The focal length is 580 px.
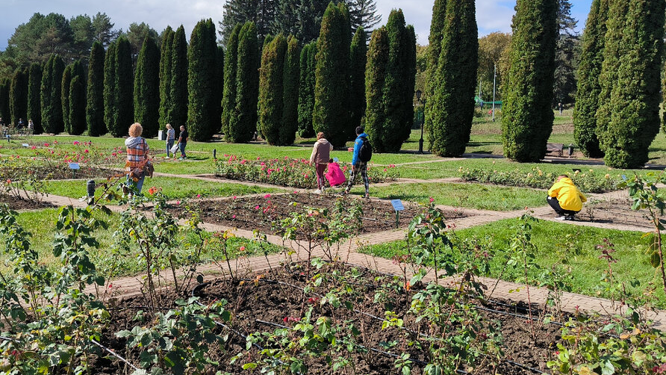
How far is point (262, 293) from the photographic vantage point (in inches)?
195

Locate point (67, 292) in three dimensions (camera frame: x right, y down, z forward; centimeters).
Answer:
(-138, 54, 298)

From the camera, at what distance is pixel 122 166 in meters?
16.7

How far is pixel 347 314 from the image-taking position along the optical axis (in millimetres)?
4449

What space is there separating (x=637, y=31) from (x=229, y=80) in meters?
18.9

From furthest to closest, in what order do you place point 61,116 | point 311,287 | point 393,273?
1. point 61,116
2. point 393,273
3. point 311,287

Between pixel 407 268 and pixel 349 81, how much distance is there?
21.1 meters

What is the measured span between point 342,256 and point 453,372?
13.3ft

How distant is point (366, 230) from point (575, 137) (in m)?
16.8

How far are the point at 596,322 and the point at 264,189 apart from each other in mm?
9275

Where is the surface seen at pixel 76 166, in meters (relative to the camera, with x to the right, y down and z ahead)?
(-4.70, -0.38, 10.47)

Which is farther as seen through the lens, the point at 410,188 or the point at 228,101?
the point at 228,101

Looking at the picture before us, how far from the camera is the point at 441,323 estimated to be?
3.04 meters

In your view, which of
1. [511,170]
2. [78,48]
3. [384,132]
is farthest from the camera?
[78,48]

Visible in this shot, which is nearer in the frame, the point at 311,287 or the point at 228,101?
the point at 311,287

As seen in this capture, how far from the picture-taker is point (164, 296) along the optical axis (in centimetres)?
483

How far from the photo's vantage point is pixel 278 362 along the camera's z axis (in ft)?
8.76

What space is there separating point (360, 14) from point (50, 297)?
48290mm

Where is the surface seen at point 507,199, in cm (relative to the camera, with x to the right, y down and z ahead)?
(334, 22, 1120)

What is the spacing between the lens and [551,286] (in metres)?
3.99

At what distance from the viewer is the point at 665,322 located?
471 centimetres

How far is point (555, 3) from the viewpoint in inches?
771

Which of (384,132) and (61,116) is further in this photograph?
(61,116)
